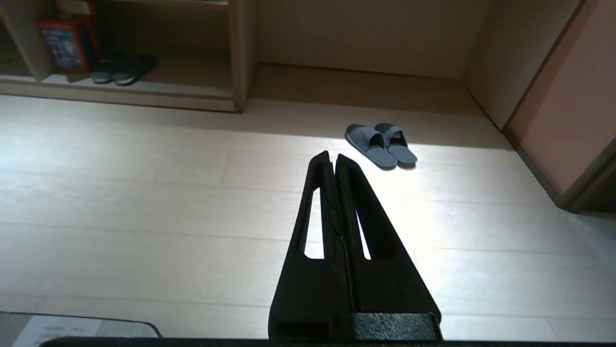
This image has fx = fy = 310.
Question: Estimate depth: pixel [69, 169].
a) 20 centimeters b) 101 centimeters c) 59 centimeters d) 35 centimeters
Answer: b

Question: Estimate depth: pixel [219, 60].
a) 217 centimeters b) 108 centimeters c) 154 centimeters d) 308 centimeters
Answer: c

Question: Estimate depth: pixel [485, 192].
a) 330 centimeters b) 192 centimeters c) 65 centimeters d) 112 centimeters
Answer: d

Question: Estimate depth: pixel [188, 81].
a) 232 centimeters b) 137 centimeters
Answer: b

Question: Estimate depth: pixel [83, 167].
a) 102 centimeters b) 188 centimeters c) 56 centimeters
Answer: a

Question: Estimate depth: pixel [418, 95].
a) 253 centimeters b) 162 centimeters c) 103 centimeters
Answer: b

